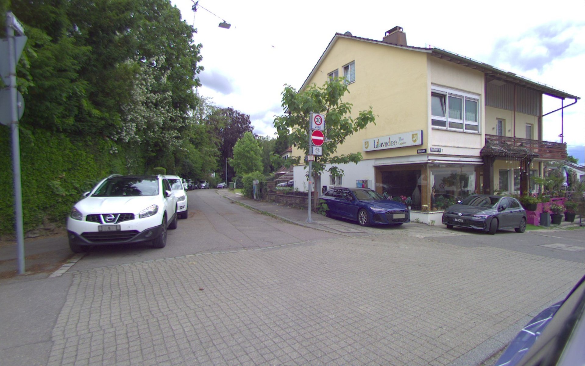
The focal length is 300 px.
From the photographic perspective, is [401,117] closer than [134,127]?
No

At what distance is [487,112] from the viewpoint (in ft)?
58.2

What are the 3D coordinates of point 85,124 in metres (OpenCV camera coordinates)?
(-5.84, -1.51, 8.70)

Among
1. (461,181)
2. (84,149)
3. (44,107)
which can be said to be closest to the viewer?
(44,107)

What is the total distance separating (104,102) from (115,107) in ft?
2.06

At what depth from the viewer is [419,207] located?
13835 millimetres

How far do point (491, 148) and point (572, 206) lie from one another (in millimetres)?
8667

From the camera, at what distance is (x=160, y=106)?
42.4 ft

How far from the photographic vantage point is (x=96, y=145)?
9601 mm

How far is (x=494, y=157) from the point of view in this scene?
1474 cm

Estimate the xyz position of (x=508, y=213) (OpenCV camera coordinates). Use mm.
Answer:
(8443, 1243, 11581)

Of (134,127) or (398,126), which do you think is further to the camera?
(398,126)

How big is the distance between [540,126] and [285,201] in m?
18.8

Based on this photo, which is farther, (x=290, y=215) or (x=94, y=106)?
(x=290, y=215)

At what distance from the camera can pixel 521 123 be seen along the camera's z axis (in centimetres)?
1982

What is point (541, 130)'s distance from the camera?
70.0ft

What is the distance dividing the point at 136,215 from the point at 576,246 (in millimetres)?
11956

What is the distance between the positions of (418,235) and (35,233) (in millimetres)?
10748

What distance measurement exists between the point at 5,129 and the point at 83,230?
11.1 ft

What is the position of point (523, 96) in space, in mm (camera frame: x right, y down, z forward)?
(15475, -5259, 19931)

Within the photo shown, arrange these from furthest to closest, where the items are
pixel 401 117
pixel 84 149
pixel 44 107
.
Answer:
pixel 401 117, pixel 84 149, pixel 44 107

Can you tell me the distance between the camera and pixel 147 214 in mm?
6175

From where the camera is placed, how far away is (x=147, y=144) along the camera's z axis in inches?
546
